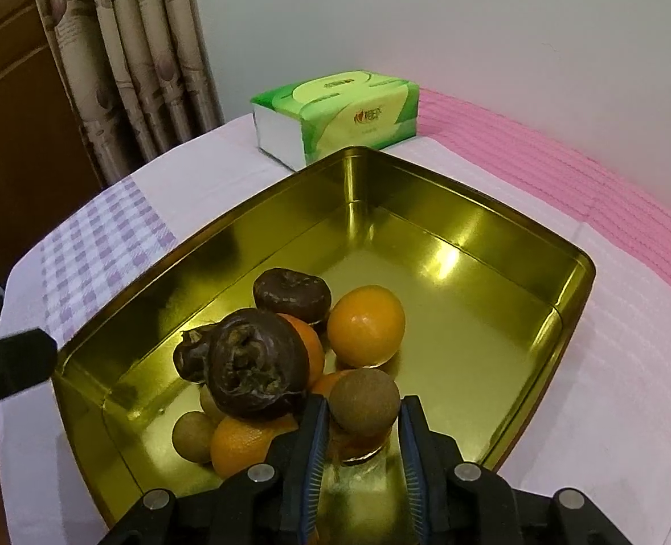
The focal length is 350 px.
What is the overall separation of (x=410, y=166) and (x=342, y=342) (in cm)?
12.3

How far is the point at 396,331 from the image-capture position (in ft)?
0.518

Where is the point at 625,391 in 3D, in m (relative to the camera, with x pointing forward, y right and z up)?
(0.141, 0.165, -0.063)

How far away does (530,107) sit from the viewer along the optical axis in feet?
1.140

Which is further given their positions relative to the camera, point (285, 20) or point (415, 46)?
point (285, 20)

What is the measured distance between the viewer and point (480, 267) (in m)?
0.209

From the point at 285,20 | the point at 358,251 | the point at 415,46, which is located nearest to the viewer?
the point at 358,251

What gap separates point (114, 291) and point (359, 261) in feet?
0.604

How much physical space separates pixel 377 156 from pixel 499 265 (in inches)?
4.18

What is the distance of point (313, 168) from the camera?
21.9 cm

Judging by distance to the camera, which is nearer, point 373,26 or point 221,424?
point 221,424

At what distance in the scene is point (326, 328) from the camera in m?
0.185

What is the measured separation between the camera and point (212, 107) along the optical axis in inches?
39.88

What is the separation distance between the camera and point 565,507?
0.170 ft

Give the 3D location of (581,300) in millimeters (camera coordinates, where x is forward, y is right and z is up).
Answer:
(136, 116, -10)

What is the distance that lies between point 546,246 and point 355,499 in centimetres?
16.0

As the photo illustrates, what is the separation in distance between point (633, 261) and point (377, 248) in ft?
0.686

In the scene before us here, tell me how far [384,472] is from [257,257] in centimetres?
15.0

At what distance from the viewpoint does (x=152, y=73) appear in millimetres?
828

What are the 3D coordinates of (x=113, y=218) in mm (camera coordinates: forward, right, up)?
(305, -227, 61)

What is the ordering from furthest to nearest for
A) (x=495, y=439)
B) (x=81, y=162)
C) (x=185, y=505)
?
1. (x=81, y=162)
2. (x=495, y=439)
3. (x=185, y=505)

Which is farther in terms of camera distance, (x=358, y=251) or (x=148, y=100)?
(x=148, y=100)

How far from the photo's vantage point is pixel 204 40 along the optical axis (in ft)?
2.822
